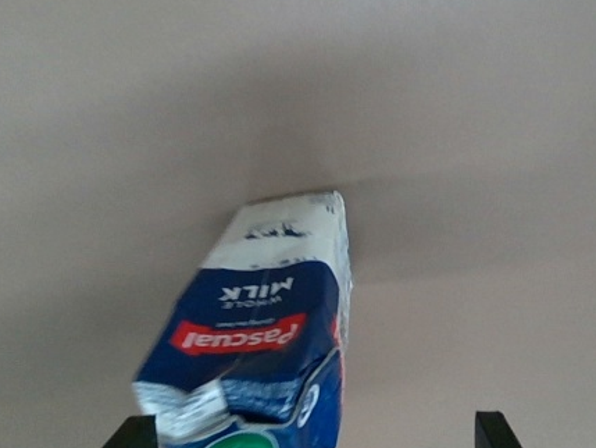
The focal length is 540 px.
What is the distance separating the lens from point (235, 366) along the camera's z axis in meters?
0.21

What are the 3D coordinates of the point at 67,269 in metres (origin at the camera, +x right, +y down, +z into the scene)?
(-0.170, 0.034, 0.417)

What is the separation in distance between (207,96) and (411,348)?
0.805ft

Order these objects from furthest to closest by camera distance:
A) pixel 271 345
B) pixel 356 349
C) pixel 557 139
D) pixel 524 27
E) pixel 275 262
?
1. pixel 356 349
2. pixel 557 139
3. pixel 524 27
4. pixel 275 262
5. pixel 271 345

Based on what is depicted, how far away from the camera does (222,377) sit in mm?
204

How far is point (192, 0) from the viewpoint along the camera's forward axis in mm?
340

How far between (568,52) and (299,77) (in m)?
0.18

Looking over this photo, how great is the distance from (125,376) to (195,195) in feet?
0.56

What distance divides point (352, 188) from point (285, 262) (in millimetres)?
112

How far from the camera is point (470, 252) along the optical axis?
39.0 centimetres

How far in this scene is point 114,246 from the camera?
40.7 cm

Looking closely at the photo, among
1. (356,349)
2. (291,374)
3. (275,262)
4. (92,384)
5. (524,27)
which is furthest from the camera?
(92,384)

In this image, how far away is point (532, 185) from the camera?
36.8 cm

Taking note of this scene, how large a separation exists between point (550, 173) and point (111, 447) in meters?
0.33

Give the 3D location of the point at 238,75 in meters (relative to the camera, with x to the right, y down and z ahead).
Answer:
(-0.038, -0.096, 0.355)

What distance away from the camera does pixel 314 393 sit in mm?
225

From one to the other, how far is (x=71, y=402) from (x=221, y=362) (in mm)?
310

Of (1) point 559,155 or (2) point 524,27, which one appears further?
(1) point 559,155

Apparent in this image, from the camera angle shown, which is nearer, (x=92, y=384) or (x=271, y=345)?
(x=271, y=345)

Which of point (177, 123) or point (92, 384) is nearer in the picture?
point (177, 123)

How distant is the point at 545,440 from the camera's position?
45.2cm

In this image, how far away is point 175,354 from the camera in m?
0.22

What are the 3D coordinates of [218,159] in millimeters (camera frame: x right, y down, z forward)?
(-54, -44, 377)
